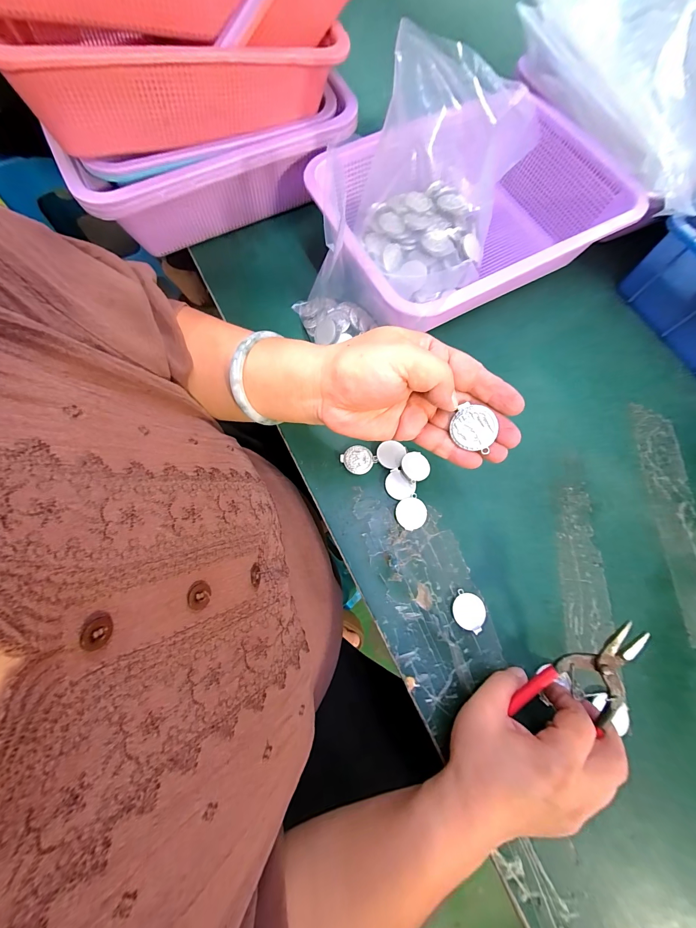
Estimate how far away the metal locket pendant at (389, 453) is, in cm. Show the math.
Endpoints: (376, 451), (406, 451)
Physical span ~ 3.0 cm
Apparent span = 406 - 376 = 30 px
Focal length ~ 320 px
Distance from the camera = focal length * physical span / apparent span = 320 * 3.0 / 30 = 32.0 cm
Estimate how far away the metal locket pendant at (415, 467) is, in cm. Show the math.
Endpoints: (415, 451), (415, 482)
Physical span ~ 3.1 cm
Apparent span = 482 - 451 = 31 px
Distance from the camera = focal length * physical span / apparent span = 320 * 3.1 / 31 = 32.0 cm
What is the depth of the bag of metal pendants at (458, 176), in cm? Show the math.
Endpoints: (473, 49), (417, 303)
Physical span ~ 23.5 cm
Apparent span = sqrt((473 - 417)**2 + (303 - 49)**2) = 260 px
Distance from the camera = focal length * physical span / apparent span = 320 * 23.5 / 260 = 28.9 cm
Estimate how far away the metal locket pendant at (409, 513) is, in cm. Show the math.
Endpoints: (411, 496), (411, 531)
Physical span ~ 3.4 cm
Apparent span = 531 - 496 = 35 px
Distance from the camera = focal length * physical span / apparent span = 320 * 3.4 / 35 = 31.1 cm
